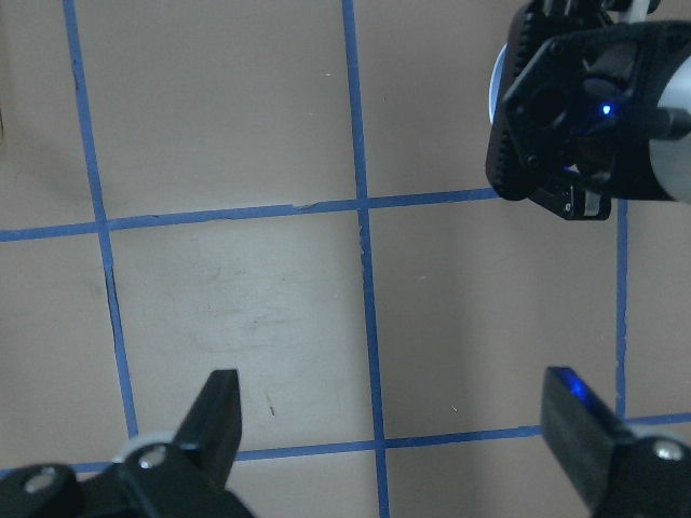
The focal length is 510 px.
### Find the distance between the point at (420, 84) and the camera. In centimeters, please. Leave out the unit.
44.5

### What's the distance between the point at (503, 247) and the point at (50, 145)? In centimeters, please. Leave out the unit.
42.0

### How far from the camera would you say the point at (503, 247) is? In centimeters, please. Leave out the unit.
46.9

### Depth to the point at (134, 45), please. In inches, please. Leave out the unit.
17.2

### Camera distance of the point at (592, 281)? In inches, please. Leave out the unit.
18.7

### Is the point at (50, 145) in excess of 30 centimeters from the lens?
Yes.

